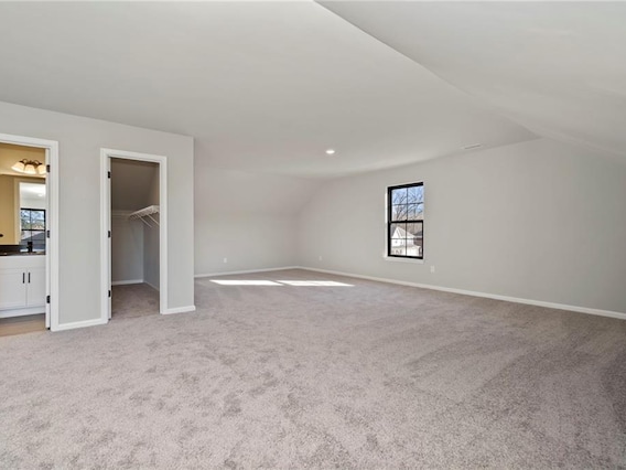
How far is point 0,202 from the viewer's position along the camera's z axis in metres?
4.72

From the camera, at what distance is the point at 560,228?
442 centimetres

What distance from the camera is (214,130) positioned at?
4.04 m

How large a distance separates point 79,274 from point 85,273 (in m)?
0.05

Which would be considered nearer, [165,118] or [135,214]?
[165,118]

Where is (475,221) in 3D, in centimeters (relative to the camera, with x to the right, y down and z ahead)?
(268, -23, 527)

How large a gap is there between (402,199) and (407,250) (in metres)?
1.07

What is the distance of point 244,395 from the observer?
6.74 ft

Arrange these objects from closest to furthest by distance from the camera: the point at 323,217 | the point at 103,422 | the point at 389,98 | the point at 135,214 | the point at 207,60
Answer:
the point at 103,422 < the point at 207,60 < the point at 389,98 < the point at 135,214 < the point at 323,217

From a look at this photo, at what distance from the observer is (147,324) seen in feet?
11.7

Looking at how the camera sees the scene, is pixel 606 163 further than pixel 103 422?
Yes

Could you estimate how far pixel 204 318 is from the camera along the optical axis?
12.7 ft

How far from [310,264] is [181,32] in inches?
281

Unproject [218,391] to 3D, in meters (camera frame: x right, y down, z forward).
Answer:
(-0.64, 1.05, 2.11)

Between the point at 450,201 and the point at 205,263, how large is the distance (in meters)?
5.51

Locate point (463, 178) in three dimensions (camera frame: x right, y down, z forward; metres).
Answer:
(2.56, -0.97, 5.43)

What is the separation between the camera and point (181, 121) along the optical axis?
144 inches

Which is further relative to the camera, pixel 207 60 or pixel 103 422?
pixel 207 60

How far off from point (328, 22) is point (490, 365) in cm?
275

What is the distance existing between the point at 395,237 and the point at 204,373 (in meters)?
5.09

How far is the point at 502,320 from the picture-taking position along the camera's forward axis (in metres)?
3.81

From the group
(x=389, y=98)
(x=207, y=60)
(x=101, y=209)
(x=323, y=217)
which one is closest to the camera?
(x=207, y=60)

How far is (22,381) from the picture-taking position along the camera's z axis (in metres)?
2.22
